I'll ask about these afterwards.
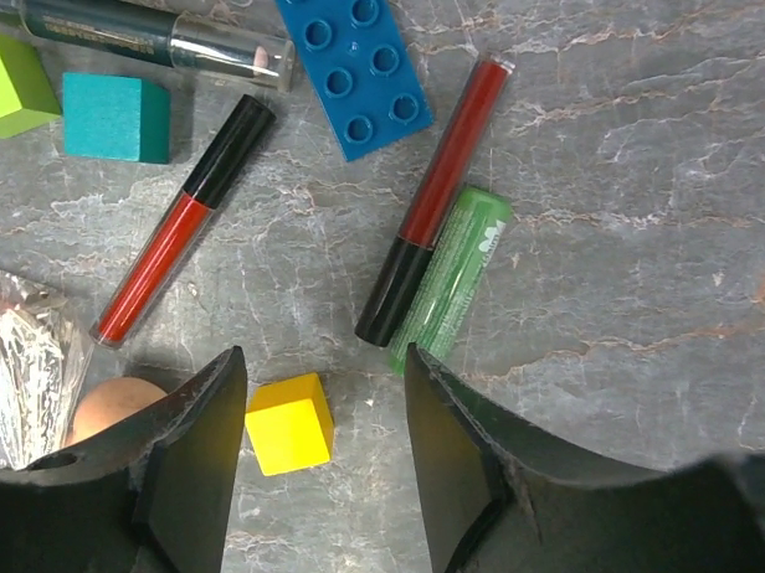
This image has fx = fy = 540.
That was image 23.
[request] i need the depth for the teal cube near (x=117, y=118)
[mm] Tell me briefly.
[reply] Depth: 165 mm.
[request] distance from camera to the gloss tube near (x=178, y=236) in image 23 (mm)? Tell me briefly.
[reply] Roughly 186 mm.
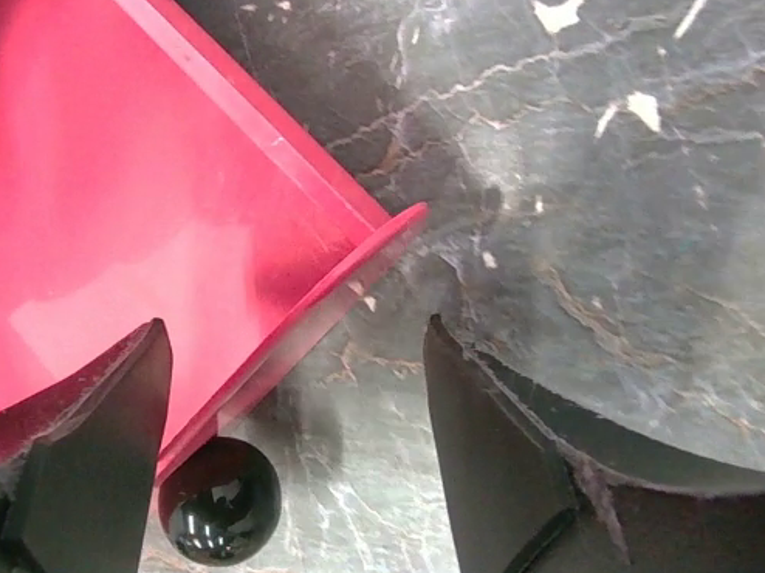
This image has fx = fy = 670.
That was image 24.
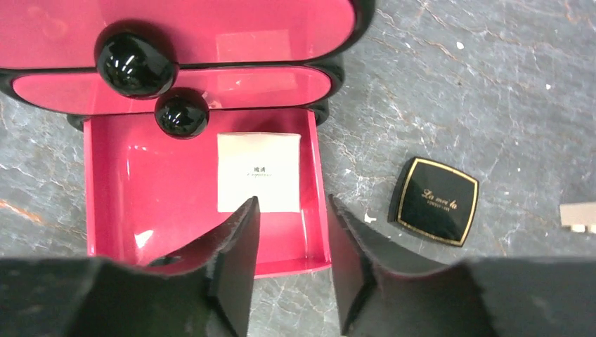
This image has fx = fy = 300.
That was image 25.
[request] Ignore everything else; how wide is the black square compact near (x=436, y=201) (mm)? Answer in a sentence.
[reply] It's about 69 mm across.
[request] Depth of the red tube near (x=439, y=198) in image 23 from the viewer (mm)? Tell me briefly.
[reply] 178 mm or so.
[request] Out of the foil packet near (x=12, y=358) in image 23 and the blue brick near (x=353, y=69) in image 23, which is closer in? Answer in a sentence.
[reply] The blue brick sits closer.
